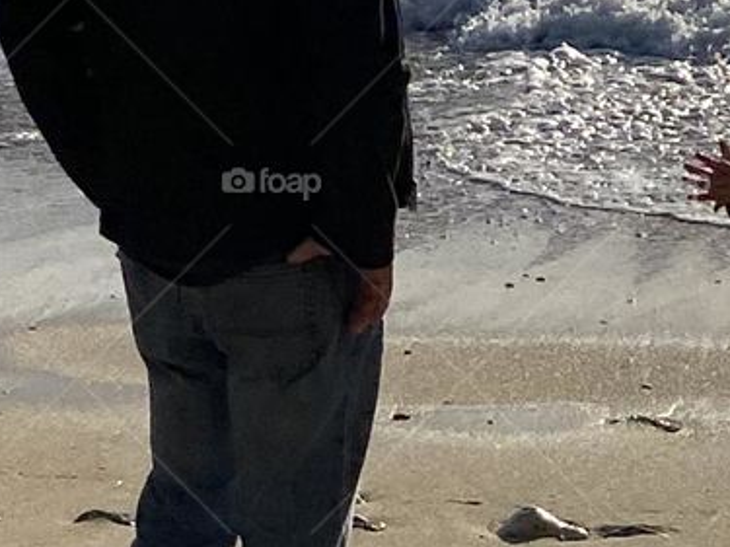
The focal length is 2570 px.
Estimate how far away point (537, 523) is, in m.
6.74
